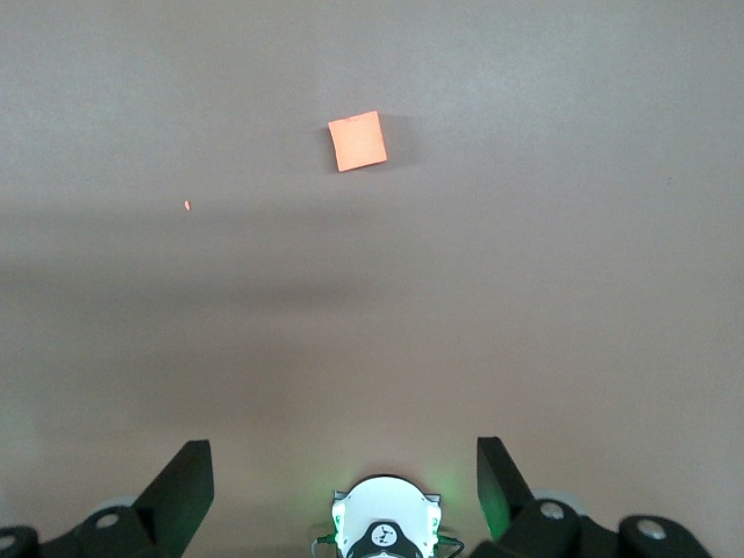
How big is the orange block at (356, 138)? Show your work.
Physical span ≈ 6.4 cm
Opposite edges: (352, 117), (363, 165)
Span in pixels = √((363 − 352)² + (165 − 117)²) = 49 px
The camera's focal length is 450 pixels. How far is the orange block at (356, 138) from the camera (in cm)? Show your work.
Distance from the camera = focal length × physical span / span in pixels = 450 × 6.4 / 49 = 58.8 cm
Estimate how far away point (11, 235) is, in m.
0.68
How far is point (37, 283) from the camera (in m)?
0.70
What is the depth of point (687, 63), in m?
0.56
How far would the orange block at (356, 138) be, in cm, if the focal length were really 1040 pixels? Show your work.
Distance from the camera = focal length × physical span / span in pixels = 1040 × 6.4 / 49 = 135.8 cm
